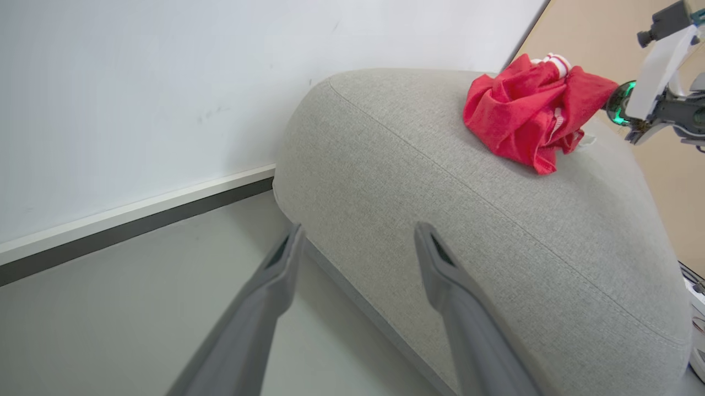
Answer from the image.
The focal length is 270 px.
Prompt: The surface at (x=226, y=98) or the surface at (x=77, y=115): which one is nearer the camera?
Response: The surface at (x=77, y=115).

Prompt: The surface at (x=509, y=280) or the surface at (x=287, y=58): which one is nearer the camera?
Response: The surface at (x=509, y=280).

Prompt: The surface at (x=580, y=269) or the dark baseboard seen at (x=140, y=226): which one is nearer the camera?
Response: The surface at (x=580, y=269).

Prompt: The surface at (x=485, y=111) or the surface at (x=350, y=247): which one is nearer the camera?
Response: The surface at (x=485, y=111).

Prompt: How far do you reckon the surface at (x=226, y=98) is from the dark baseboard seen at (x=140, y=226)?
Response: 0.266 metres.

